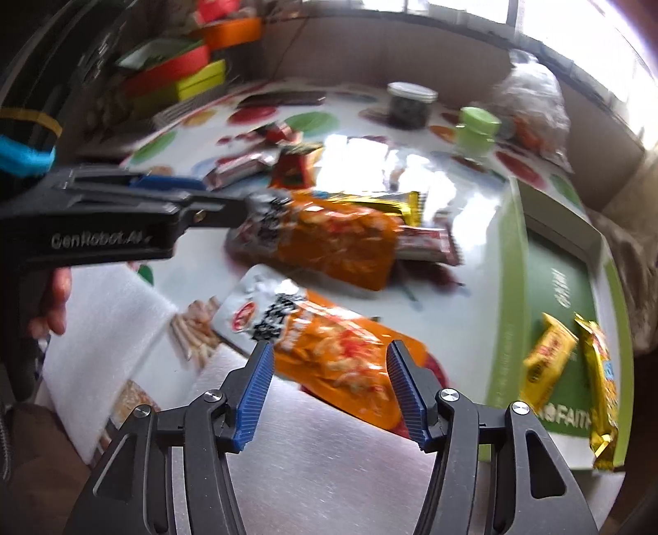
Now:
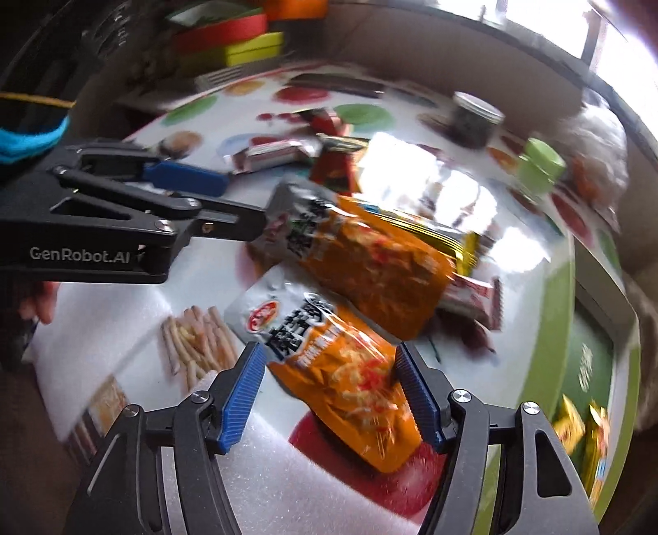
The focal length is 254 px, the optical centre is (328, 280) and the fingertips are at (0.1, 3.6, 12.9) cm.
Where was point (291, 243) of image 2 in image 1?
[261, 239]
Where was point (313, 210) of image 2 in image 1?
[274, 208]
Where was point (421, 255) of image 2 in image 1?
[369, 219]
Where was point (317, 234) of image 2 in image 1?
[281, 225]
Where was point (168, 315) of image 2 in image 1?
[175, 313]
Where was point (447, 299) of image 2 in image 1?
[403, 248]
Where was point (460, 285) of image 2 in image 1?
[412, 234]
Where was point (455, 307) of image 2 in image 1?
[413, 253]
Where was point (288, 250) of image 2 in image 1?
[260, 245]
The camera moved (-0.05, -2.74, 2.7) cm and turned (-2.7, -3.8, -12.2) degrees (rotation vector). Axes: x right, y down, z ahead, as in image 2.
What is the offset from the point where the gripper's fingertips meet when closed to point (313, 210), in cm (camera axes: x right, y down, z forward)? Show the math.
In image 1: (274, 208)
Lens distortion: too large to triangulate
Depth ≈ 14.4 cm
Right of the camera = (x - centre x) * depth / focal length = (313 - 328) * 14.4 / 254 = -0.9 cm
Down from the camera = (y - centre y) * depth / focal length = (210 - 280) * 14.4 / 254 = -4.0 cm
From the fingertips = (right, down, depth) - fingertips = (-0.9, -4.0, 14.4) - (0.1, 3.6, 12.9) = (-1.0, -7.6, 1.5) cm
If I closed now, would that point be between the fingertips? no
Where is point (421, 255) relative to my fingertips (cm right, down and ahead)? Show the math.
In image 1: (369, 219)
Lens distortion: small
Corrected for the turn = (369, 219) rotated by (2.7, 3.8, 12.2) degrees = (401, 217)
Parallax in y = 217 - 255 = -38 px
Pixels from centre = 217 - 280 = -63 px
Depth = (focal length * move down - pixels from centre * move ahead) / parallax = (254 * (-2.74) - (-63) * 2.7) / (-38) = (-695.96 - (-170.1)) / (-38) = -525.86 / (-38) = 13.8 cm
Right of the camera ≈ 5.3 cm
Down from the camera ≈ -1.4 cm
From the fingertips = (right, down, depth) - fingertips = (5.3, -1.4, 13.8) - (0.1, 3.6, 12.9) = (5.2, -5.0, 0.9) cm
If I closed now, would that point be between the fingertips? no
